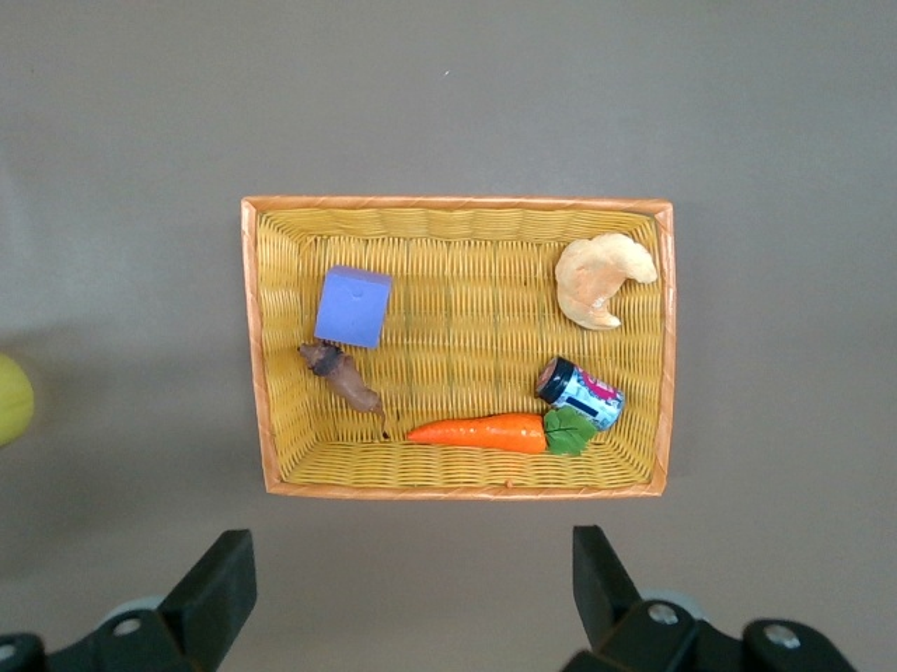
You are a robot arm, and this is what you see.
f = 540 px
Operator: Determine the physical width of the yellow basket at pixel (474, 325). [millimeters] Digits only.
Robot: 394
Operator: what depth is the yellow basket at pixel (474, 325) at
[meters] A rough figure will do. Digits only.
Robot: 0.56
